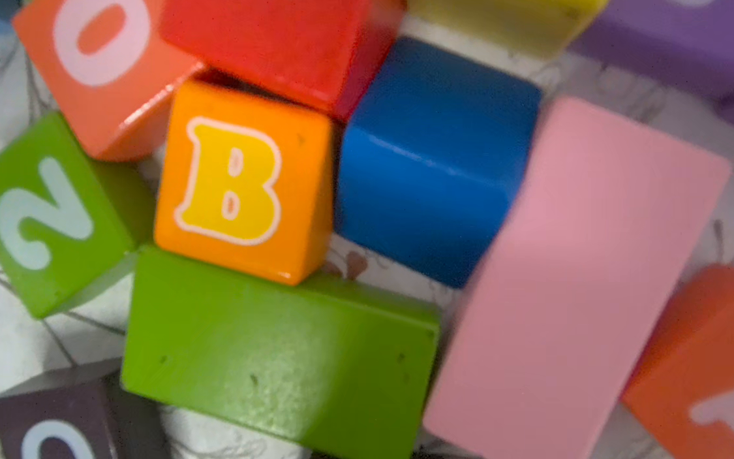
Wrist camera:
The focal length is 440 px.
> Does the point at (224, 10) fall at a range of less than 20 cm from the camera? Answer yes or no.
Yes
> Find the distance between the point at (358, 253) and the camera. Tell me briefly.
It's roughly 9.6 cm from the lens.
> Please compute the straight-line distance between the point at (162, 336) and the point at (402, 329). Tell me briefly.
Around 4.8 cm, point to point.
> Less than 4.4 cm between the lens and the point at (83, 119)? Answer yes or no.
No
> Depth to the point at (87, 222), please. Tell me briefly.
It's roughly 9.0 cm from the lens.
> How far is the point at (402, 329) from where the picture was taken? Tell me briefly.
Its depth is about 8.1 cm.
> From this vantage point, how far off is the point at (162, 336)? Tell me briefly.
The point at (162, 336) sits about 8.8 cm away.
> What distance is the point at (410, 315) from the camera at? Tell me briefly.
I'd estimate 8.2 cm.
